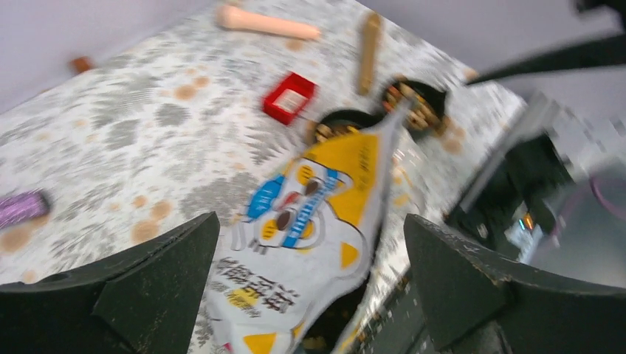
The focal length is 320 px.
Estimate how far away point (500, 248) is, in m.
0.512
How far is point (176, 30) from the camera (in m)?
0.709
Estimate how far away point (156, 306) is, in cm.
9.1
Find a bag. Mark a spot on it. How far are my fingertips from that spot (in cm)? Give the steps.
Where the fingertips would meet: pixel (309, 220), depth ≈ 14.9 cm
Bag: pixel (310, 296), depth ≈ 25.4 cm
Ahead = object depth - fingertip depth = 25.4 - 14.9 = 10.5 cm
Right of the fingertips ≈ -0.1 cm
Down from the fingertips ≈ 7.4 cm
Distance = sqrt(ahead^2 + right^2 + down^2) = sqrt(10.5^2 + (-0.1)^2 + 7.4^2) = 12.8 cm
